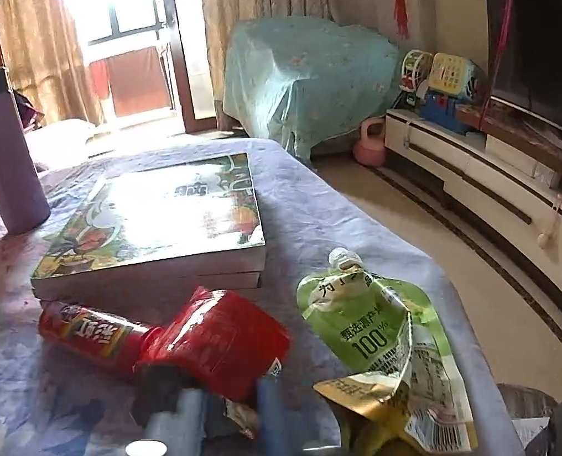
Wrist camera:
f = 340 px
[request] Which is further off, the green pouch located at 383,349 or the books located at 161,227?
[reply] The books.
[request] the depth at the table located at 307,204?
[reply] 287 mm.
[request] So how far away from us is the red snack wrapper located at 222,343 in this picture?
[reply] 114 mm.
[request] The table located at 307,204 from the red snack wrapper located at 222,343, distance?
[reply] 188 mm.
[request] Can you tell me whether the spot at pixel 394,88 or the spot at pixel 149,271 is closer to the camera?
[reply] The spot at pixel 149,271.
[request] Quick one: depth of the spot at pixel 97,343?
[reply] 143 mm.
